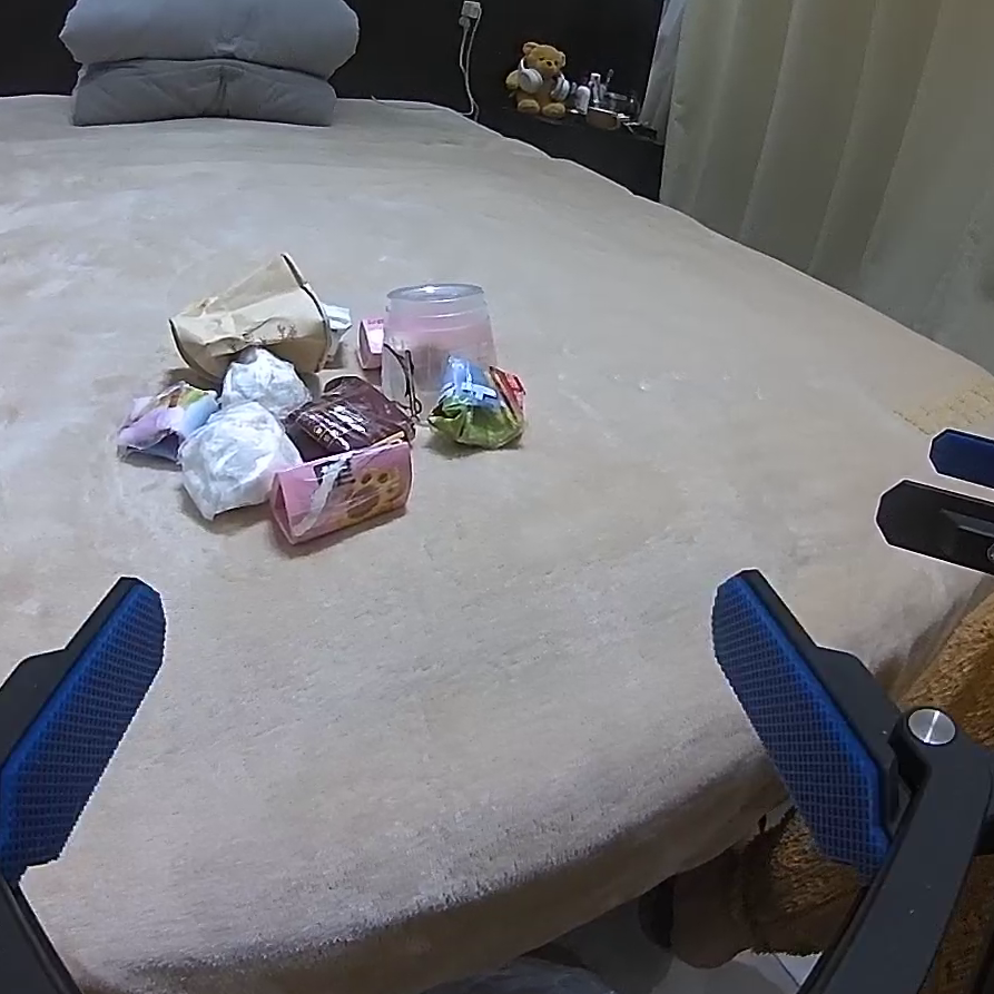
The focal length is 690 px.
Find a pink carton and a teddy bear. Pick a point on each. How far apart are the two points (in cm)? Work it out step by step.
Pink carton: pixel (330, 494), depth ≈ 28.9 cm
Teddy bear: pixel (540, 87), depth ≈ 207.5 cm
Difference across the image ≈ 111.2 cm
Depth difference = 207.5 - 28.9 = 178.6 cm
Total distance = √(difference across the image² + depth difference²) = √(111.2² + 178.6²) = 210.4 cm
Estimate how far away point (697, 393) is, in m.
0.49
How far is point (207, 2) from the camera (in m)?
1.30
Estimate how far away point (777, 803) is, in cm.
33.6
